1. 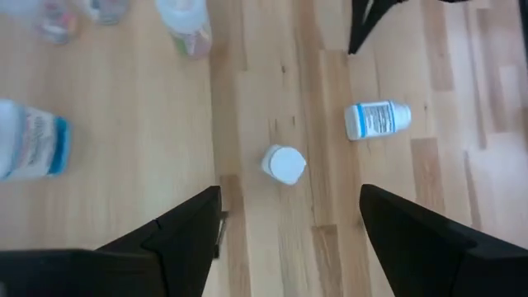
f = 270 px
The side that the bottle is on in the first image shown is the right.
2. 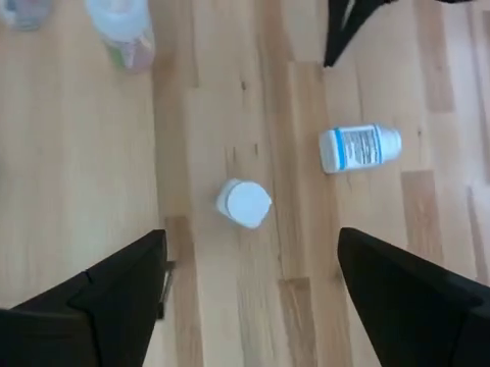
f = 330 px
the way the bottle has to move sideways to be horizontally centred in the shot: left.
